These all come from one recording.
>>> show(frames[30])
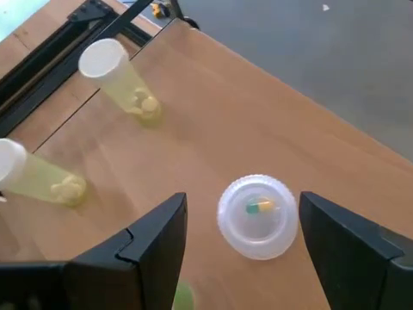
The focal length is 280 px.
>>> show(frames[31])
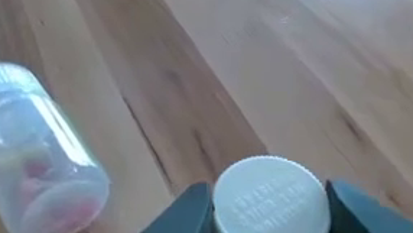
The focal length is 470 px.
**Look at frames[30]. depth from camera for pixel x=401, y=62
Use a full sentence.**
The estimated depth of pixel x=401, y=62 from the camera is 123.2 centimeters.

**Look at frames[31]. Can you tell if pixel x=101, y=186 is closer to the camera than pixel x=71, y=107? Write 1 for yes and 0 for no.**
1

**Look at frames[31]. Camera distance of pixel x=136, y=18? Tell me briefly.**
The z-distance from the camera to pixel x=136, y=18 is 24.5 centimeters.

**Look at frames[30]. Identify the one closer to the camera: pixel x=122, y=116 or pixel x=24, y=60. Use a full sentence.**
Between pixel x=122, y=116 and pixel x=24, y=60, the one more in the foreground is pixel x=122, y=116.

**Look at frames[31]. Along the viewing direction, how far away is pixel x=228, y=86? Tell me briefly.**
The camera is separated from pixel x=228, y=86 by 21.5 centimeters.

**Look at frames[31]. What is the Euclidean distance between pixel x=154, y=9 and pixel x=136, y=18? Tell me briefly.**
The distance from pixel x=154, y=9 to pixel x=136, y=18 is 1.2 centimeters.

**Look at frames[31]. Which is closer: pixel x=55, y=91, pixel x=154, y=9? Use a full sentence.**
Comparing pixel x=55, y=91 with pixel x=154, y=9, the nearer to the camera is pixel x=55, y=91.

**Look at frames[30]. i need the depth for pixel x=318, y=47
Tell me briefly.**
The camera is separated from pixel x=318, y=47 by 137.4 centimeters.

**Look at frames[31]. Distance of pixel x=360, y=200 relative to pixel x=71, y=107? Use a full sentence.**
The segment joining pixel x=71, y=107 and pixel x=360, y=200 has a length of 14.1 centimeters.

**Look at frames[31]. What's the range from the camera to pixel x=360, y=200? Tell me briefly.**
The image puts pixel x=360, y=200 at a depth of 9.2 centimeters.

